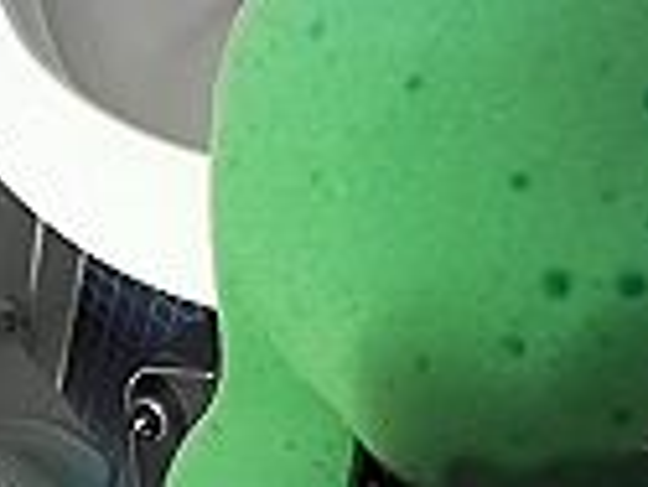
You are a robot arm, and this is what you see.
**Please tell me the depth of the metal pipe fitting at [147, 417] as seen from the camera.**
Around 21.2 inches

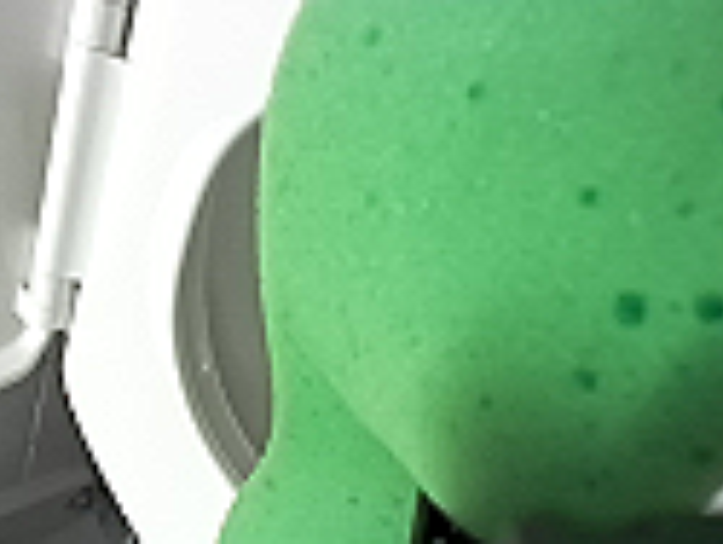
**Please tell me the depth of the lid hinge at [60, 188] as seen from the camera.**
Around 10.6 inches

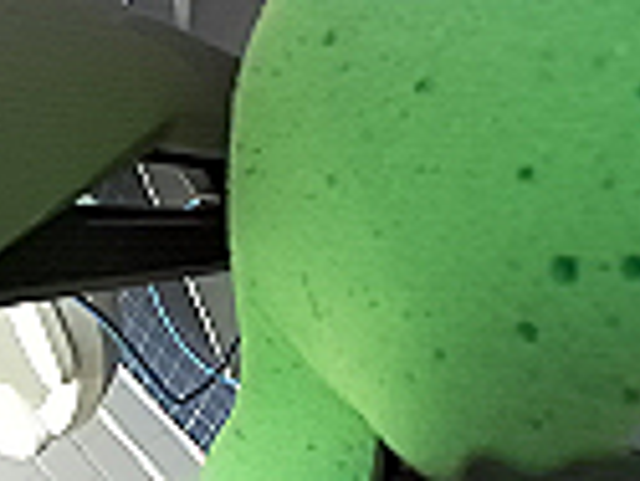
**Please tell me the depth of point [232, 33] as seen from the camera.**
Around 18.3 inches

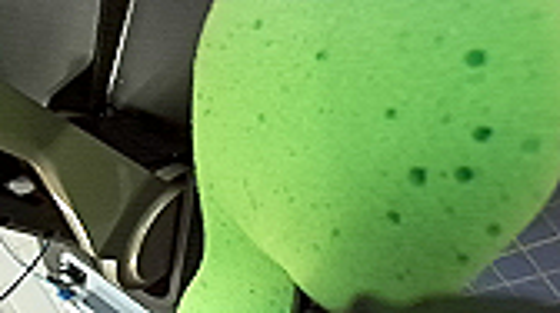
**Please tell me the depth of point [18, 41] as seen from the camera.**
Around 15.4 inches

